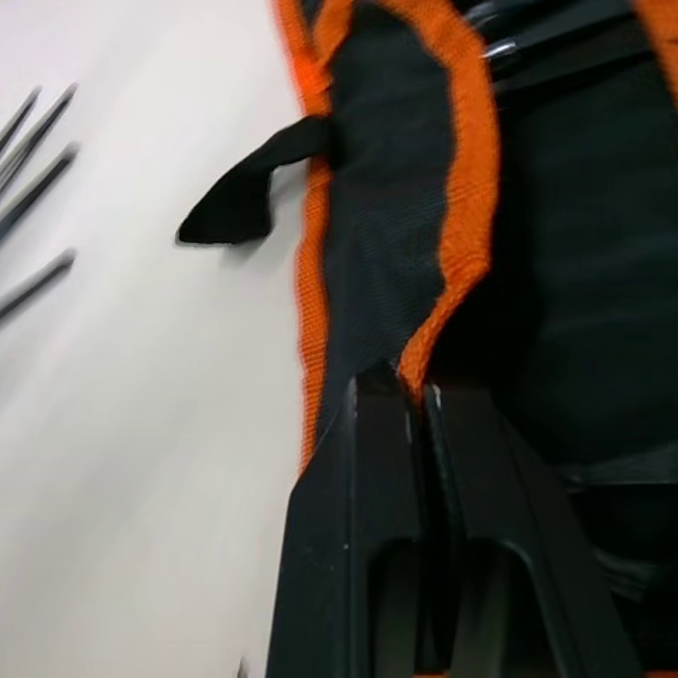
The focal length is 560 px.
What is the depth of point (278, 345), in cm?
14.8
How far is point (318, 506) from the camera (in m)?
0.063
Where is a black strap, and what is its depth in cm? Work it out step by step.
Position in the image: (230, 215)
Edges: (210, 243), (326, 117)
Span in pixels = √((326 − 210)² + (243 − 117)²) = 171 px
Physical span ≈ 5.3 cm
Depth = focal length × physical span / span in pixels = 560 × 5.3 / 171 = 17.4 cm
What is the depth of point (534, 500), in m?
0.063
